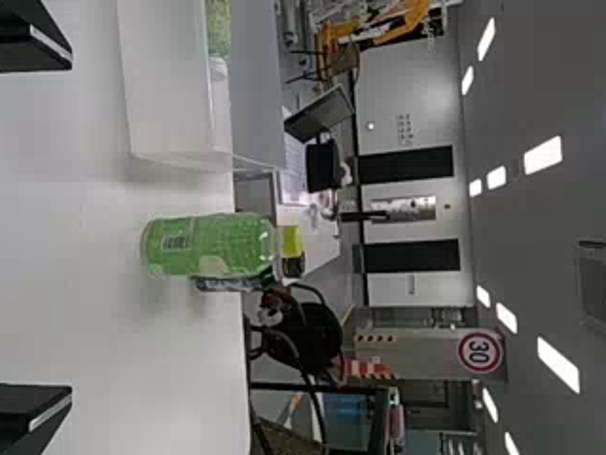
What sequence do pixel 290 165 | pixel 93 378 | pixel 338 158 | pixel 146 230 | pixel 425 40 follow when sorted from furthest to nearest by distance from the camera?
pixel 425 40
pixel 338 158
pixel 290 165
pixel 146 230
pixel 93 378

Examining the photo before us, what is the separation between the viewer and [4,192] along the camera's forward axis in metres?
0.258

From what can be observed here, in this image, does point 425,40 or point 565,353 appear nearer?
point 565,353

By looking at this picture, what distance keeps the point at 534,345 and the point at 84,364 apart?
18.823 ft

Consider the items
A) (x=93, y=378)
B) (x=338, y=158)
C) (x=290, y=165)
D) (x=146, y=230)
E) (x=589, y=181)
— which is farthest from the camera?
(x=589, y=181)

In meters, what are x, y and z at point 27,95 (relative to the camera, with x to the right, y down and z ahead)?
(-0.198, -0.095, 0.280)

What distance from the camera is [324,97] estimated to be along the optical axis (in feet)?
4.353

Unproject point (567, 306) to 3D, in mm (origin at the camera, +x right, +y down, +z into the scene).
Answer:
(2610, 780, 4242)

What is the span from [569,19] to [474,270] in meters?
4.386

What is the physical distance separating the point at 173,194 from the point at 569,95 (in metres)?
4.478

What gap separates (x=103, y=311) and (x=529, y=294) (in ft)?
18.537

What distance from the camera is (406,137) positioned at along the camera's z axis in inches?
282.49

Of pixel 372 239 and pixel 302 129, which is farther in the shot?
pixel 372 239

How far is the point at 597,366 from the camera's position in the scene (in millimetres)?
3775

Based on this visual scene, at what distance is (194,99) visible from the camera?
1.231ft

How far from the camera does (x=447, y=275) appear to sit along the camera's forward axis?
290.99 inches

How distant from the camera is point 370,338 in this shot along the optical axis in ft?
25.159

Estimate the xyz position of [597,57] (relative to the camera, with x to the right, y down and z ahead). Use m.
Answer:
(2.368, -1.372, 3.459)

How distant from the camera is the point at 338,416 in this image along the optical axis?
684.9 centimetres

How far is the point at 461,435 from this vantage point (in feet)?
26.765

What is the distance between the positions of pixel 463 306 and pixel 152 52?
7826 millimetres

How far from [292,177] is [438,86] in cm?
643.7

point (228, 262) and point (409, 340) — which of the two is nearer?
point (228, 262)
